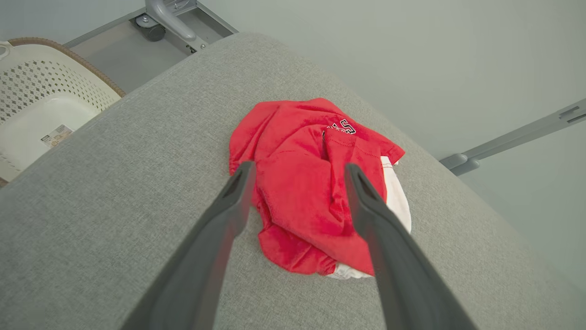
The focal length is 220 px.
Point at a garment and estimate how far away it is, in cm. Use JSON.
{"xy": [311, 197], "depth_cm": 19.7}
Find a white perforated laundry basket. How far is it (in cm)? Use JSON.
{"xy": [41, 105], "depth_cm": 46.5}
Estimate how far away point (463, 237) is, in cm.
30.1
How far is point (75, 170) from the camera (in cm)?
18.5
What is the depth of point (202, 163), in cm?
21.7
